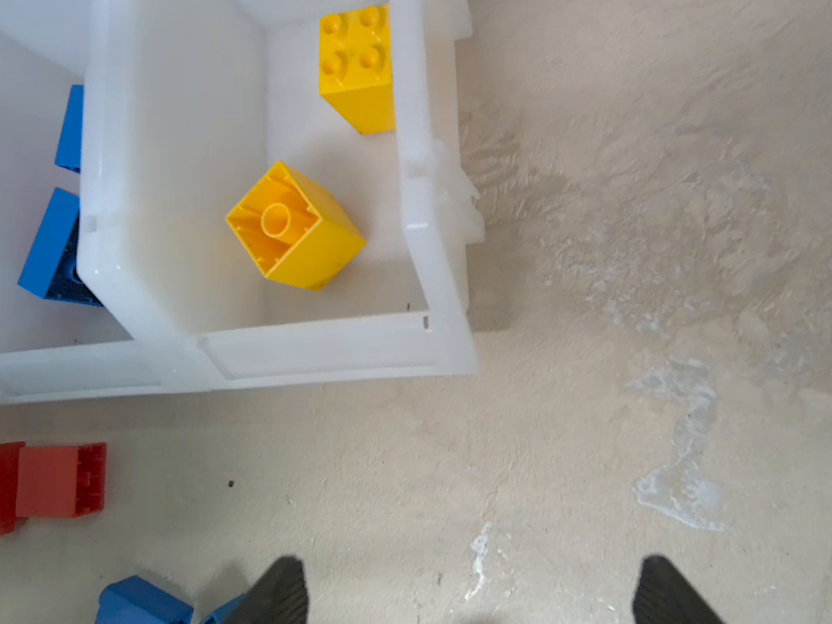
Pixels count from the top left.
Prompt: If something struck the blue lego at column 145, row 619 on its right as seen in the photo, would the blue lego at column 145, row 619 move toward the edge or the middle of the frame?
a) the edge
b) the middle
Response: a

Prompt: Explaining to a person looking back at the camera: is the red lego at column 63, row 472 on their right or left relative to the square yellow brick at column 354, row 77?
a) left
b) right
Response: b

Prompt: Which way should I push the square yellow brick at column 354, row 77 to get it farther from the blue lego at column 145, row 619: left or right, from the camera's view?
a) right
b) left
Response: a

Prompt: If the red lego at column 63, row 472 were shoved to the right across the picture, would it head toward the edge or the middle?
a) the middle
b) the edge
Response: a

